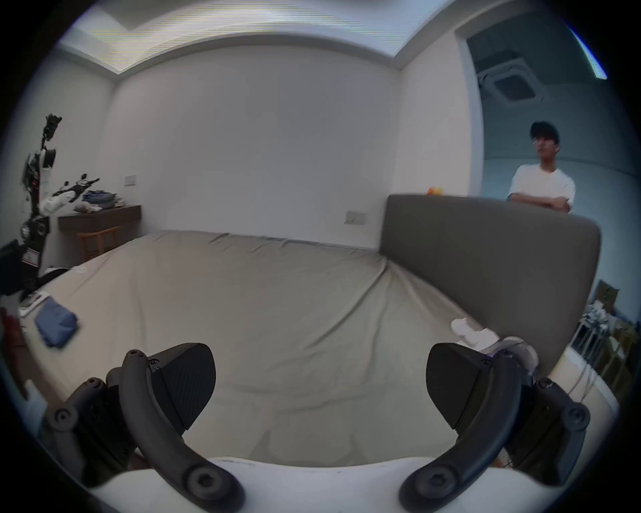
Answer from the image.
Query: What's the range from the camera to the surface at (376, 95) in m? Answer in a sentence.
Result: The range from the camera to the surface at (376, 95) is 1.21 m.
Query: Find the depth of the surface at (344, 203). In m, please. Answer in a sentence.
Result: In this image, the depth of the surface at (344, 203) is roughly 1.46 m.
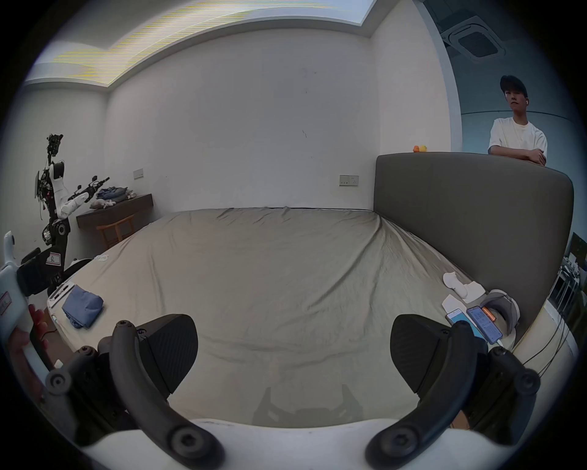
Query: What's the range from the camera to the surface at (249, 198) in m? Answer in a sentence.
Result: The range from the camera to the surface at (249, 198) is 1.46 m.
Query: Find the depth of the surface at (190, 112). In m, please. Answer in a sentence.
Result: In this image, the depth of the surface at (190, 112) is roughly 1.14 m.
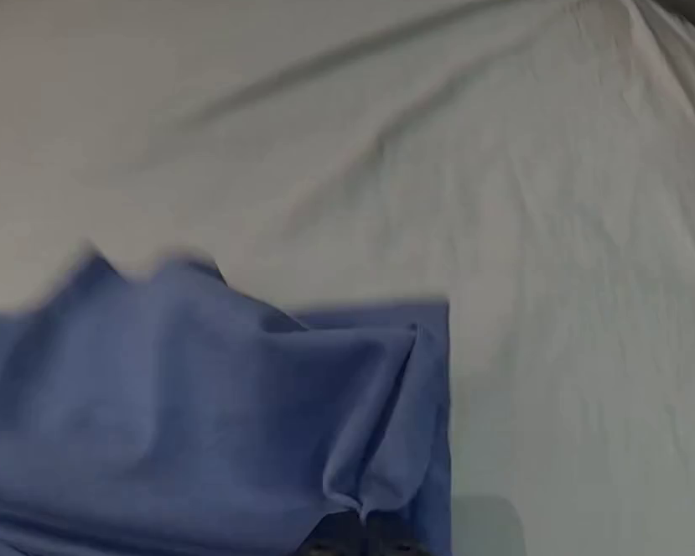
Query: What's the range from the camera to the surface at (502, 115) in m? Answer in a sentence.
Result: The range from the camera to the surface at (502, 115) is 0.35 m.
Query: Find the depth of the surface at (650, 262). In m, please. Answer in a sentence.
Result: In this image, the depth of the surface at (650, 262) is roughly 0.24 m.
